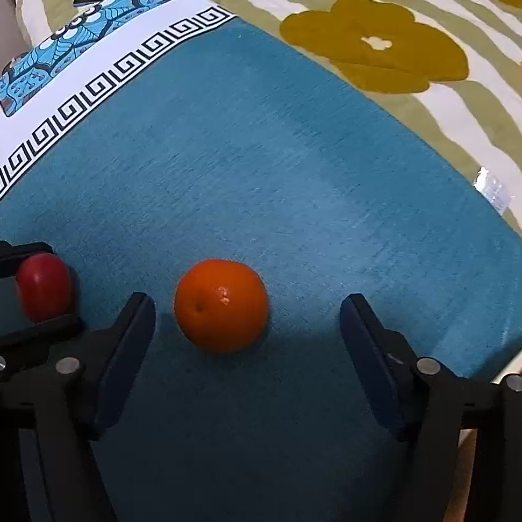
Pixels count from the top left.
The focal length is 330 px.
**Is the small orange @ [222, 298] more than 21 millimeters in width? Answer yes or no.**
Yes.

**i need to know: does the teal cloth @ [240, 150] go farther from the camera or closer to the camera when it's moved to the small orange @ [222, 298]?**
closer

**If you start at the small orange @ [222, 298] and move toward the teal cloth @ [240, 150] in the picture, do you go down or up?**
up

